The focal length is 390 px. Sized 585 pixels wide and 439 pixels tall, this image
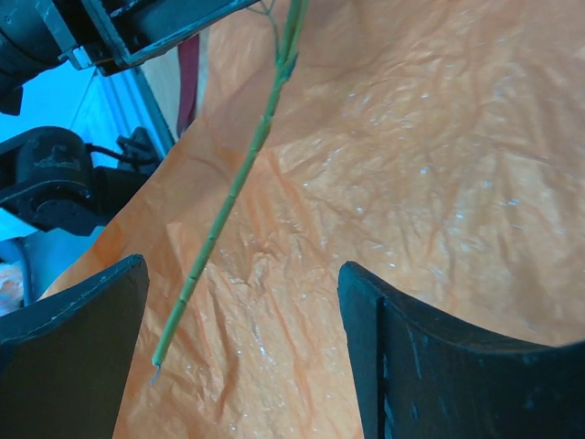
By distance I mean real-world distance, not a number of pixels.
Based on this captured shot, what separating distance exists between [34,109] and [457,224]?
68.1 cm

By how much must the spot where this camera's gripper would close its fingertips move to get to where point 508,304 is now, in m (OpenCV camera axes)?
(0.122, 0.023, 0.048)

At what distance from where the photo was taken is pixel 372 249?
0.245 meters

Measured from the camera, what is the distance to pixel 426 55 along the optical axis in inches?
9.22

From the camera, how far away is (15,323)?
79mm

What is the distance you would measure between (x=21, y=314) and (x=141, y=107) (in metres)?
0.448

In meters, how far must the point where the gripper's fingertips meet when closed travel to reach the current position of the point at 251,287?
0.157

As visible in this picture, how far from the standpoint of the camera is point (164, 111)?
17.37 inches

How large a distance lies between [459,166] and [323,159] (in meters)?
0.091

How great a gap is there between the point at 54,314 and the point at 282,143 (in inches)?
9.31

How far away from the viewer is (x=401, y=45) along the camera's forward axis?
0.806 ft

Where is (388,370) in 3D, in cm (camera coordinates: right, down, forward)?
(2.2, 3.6, 9.5)

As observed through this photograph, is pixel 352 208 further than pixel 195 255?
No

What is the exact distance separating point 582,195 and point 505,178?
0.031 metres

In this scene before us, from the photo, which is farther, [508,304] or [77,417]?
[508,304]

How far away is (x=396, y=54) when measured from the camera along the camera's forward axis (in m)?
0.248

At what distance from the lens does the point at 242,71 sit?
13.59 inches

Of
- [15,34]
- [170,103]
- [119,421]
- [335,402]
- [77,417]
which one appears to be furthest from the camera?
[170,103]

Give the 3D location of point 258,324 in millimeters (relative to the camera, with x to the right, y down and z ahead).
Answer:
(-26, 78, 292)

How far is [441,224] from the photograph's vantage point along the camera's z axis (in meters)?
0.219

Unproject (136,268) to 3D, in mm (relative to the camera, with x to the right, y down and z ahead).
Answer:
(-54, 17, 132)

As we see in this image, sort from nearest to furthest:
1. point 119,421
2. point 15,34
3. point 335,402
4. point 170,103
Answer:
point 15,34 < point 335,402 < point 119,421 < point 170,103

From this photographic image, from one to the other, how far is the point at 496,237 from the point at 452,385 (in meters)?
0.155

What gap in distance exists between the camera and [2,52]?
0.202 m

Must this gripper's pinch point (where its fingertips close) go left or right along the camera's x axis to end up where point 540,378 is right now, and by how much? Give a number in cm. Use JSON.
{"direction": "right", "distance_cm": 4.9}

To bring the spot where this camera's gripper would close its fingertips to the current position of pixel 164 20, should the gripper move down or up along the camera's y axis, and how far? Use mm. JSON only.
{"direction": "up", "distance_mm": 120}
